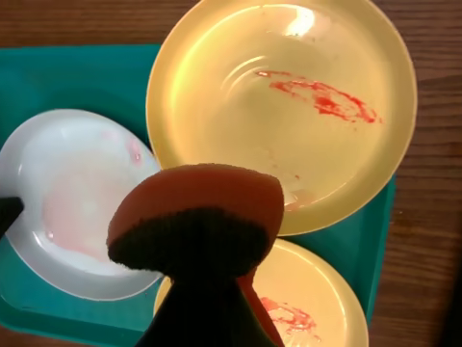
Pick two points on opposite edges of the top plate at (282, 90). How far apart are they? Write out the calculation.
Actual size ≈ 18.5 cm
Edges: (147, 117), (414, 117)
Size in pixels = 414 - 147 = 267 px
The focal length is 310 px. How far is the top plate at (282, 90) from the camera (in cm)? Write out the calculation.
Distance from the camera = focal length · actual size / size in pixels = 310 · 18.5 / 267 = 21.5 cm
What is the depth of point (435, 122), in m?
0.229
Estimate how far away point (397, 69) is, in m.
0.197
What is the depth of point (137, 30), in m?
0.255
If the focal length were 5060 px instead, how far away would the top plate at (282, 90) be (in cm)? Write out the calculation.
Distance from the camera = focal length · actual size / size in pixels = 5060 · 18.5 / 267 = 350.6 cm
